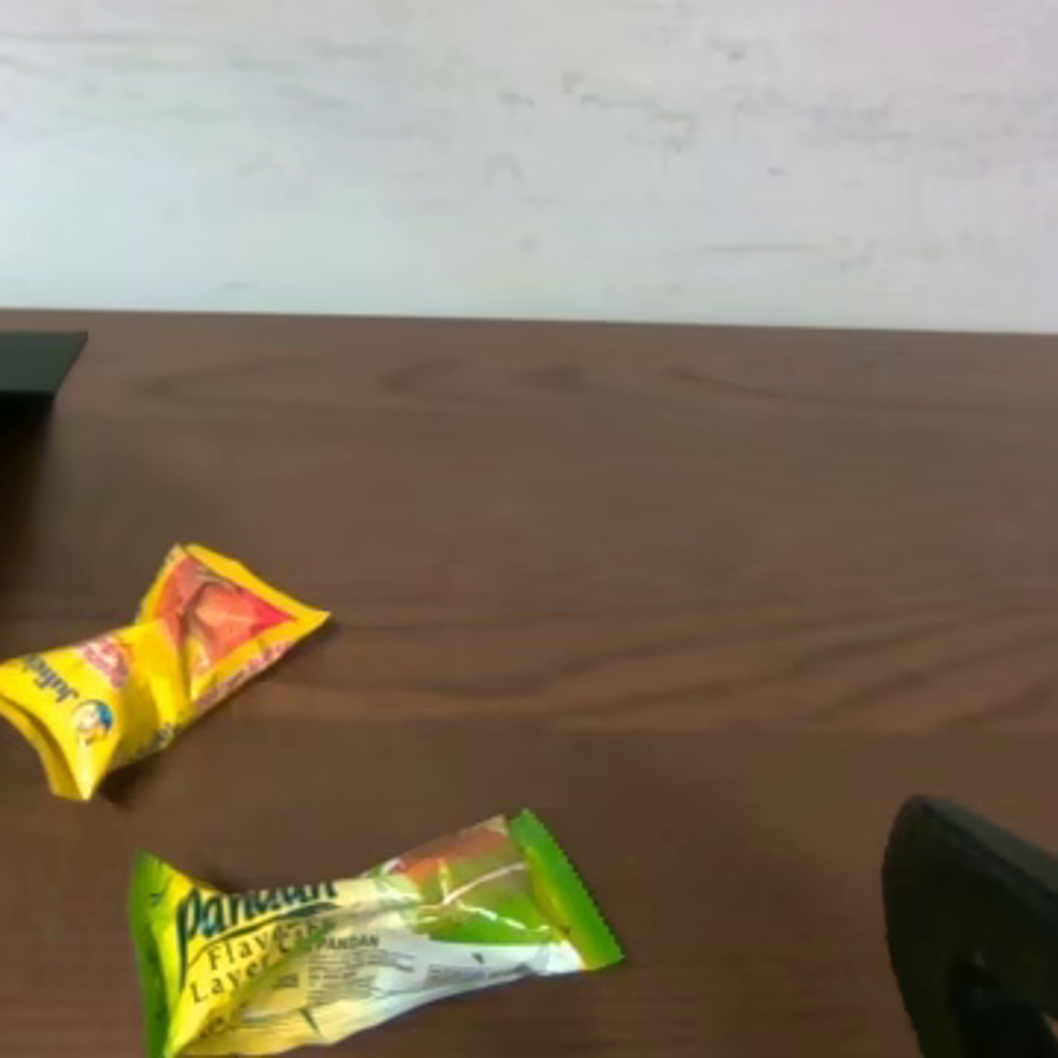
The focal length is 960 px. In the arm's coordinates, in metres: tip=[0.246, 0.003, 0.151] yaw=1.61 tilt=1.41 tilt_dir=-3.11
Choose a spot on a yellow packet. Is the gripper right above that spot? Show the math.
Yellow packet: pixel (101, 695)
Where the gripper would land: below the image
Gap right in the image ≈ -0.093 m
Gap up in the image ≈ 0.152 m
Image right, in the arm's axes = (cos(yaw), sin(yaw)) = (cos(1.61), sin(1.61)) = (-0.039, 0.999)
Image up, in the arm's axes = (-sin(yaw), cos(yaw)) = (-0.999, -0.039)
Move = gap right * image right + gap up * image up = -0.093 * (-0.039, 0.999) + 0.152 * (-0.999, -0.039) = (-0.148, -0.099) m
Target = tip + move = (0.246, 0.003) + (-0.148, -0.099) = (0.098, -0.096) m
Length of the move = sqrt((-0.148)^2 + (-0.099)^2) = 0.178 m
Lined up (within 0.02 m)? 0.178 >= 0.02, so no
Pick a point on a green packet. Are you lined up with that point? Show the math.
Green packet: pixel (295, 965)
Where the gripper would land: below the image
Gap right in the image ≈ -0.026 m
Gap up in the image ≈ 0.073 m
Image right, in the arm's axes = (cos(yaw), sin(yaw)) = (cos(1.61), sin(1.61)) = (-0.039, 0.999)
Image up, in the arm's axes = (-sin(yaw), cos(yaw)) = (-0.999, -0.039)
Move = gap right * image right + gap up * image up = -0.026 * (-0.039, 0.999) + 0.073 * (-0.999, -0.039) = (-0.072, -0.029) m
Target = tip + move = (0.246, 0.003) + (-0.072, -0.029) = (0.174, -0.026) m
Length of the move = sqrt((-0.072)^2 + (-0.029)^2) = 0.078 m
Lined up (within 0.02 m)? 0.078 >= 0.02, so no
